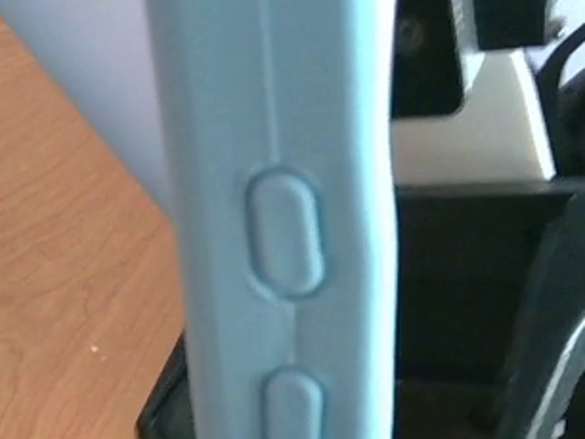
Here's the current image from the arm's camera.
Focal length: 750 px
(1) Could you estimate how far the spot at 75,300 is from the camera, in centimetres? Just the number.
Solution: 52.7
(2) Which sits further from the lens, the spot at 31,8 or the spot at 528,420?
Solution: spot at 31,8
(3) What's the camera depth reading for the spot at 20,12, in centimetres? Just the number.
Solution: 70.4
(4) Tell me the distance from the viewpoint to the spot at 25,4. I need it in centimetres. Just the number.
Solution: 70.1
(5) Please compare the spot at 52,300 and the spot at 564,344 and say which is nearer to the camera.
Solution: spot at 564,344
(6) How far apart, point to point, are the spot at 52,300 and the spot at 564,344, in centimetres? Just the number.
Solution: 43.6
